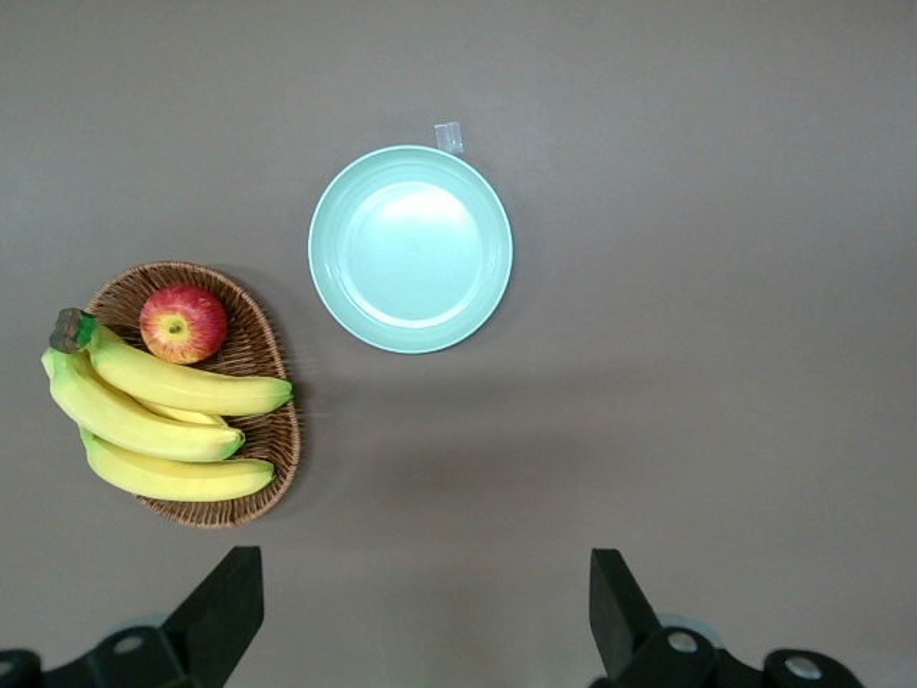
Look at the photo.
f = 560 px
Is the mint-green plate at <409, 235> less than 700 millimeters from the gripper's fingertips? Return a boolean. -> True
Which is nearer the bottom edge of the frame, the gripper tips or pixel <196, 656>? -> Pixel <196, 656>.
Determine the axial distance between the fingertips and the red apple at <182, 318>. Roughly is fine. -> 35 centimeters.
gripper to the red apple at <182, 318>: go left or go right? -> Left.
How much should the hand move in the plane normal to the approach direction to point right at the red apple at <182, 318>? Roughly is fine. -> 25 centimeters left, 6 centimeters up.
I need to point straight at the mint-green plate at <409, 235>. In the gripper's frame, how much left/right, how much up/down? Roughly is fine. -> 4 centimeters left, 14 centimeters up.
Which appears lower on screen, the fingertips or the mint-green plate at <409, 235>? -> The fingertips.
